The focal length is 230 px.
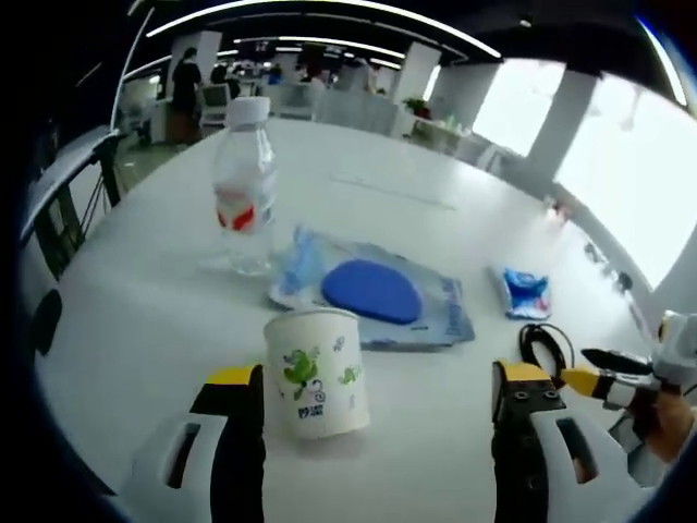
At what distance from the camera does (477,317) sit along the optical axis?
0.908 ft

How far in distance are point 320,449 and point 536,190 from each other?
10.115ft

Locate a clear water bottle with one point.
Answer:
(245, 185)

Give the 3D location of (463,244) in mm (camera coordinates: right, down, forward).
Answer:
(169, -43, 399)

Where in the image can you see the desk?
[162, 305]

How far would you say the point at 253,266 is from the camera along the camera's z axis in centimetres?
22.5

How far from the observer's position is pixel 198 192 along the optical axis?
0.309 meters

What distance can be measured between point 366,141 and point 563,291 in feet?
2.597

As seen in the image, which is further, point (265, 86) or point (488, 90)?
point (488, 90)

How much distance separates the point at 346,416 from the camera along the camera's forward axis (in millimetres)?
121

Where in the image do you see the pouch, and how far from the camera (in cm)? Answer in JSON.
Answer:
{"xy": [376, 300], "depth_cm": 24.1}

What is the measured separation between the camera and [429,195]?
51.9 centimetres

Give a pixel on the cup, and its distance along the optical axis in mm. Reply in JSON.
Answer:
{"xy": [315, 372], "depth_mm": 126}

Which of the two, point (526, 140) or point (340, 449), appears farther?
point (526, 140)

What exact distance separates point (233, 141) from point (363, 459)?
26.8cm

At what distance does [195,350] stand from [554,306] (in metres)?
0.565

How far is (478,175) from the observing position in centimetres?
89.2

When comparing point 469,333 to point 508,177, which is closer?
point 469,333

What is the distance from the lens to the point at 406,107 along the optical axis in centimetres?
288.5

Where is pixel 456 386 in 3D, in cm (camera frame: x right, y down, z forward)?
(8.7, 11.9, 20.1)

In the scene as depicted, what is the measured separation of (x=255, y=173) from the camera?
0.157 metres
